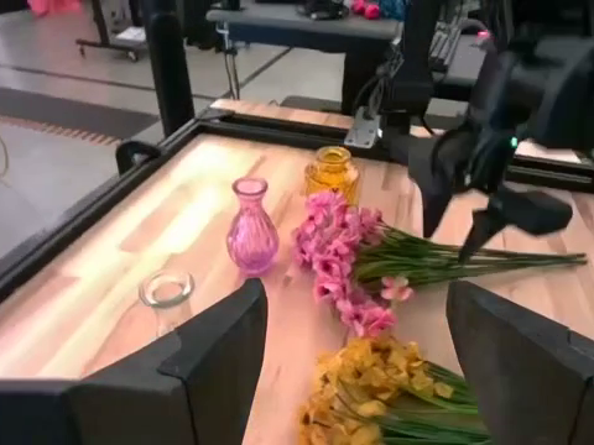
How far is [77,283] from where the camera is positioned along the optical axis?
46.2 centimetres

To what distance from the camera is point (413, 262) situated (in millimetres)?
473

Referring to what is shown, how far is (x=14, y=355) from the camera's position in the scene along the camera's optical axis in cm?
38.8

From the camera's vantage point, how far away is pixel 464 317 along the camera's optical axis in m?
0.093

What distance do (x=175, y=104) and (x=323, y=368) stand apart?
1.462m

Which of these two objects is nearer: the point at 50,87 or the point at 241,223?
the point at 241,223

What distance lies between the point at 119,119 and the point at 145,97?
42.9 centimetres

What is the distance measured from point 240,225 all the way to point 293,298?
0.328 feet

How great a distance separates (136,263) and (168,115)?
1255 millimetres

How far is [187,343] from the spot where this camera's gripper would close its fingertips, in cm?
5.2

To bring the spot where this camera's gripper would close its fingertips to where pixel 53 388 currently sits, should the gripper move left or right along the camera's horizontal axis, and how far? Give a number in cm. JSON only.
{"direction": "left", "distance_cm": 3.9}

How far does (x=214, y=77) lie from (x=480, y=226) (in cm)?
346.6

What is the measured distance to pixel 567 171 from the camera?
0.673 m

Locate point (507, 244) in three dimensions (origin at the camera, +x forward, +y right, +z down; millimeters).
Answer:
(526, 287, 30)

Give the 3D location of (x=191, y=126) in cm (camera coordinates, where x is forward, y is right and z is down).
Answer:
(77.6, -20.0, -18.2)

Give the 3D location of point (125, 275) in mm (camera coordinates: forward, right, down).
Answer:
(473, -197, 61)

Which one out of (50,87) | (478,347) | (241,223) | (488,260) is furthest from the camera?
(50,87)

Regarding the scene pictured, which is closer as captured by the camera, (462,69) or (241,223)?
(241,223)

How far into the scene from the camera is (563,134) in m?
0.271

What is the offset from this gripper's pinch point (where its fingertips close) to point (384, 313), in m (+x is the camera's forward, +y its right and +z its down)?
(0.285, 0.070, 0.071)

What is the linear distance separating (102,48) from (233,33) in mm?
3694

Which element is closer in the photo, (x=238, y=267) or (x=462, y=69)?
(x=238, y=267)

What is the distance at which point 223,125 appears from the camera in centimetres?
79.0

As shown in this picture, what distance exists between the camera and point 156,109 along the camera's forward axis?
294.6cm

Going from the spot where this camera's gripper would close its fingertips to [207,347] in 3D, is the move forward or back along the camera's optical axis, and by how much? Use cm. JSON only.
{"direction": "back", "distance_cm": 4.0}

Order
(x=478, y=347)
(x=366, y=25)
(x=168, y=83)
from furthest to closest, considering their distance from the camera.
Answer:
1. (x=168, y=83)
2. (x=366, y=25)
3. (x=478, y=347)

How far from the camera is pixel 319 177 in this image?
1.693 ft
